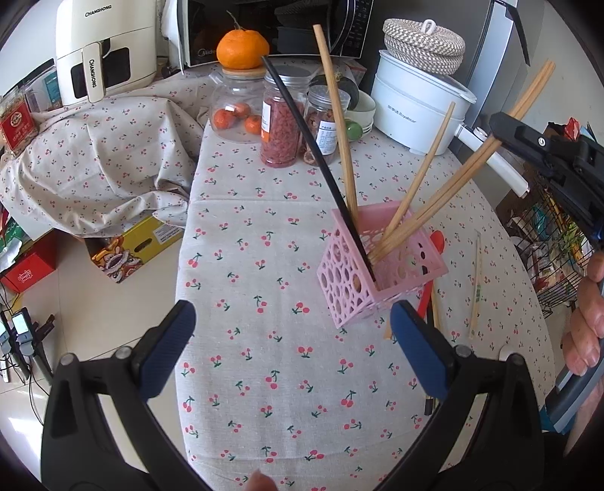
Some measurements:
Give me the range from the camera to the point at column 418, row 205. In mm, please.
337 mm
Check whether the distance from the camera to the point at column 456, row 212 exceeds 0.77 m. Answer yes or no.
no
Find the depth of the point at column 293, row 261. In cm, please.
25.8 cm
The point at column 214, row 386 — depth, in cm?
17.2 cm
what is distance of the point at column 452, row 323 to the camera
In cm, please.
22.6 cm
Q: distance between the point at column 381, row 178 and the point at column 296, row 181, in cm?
14.8 cm
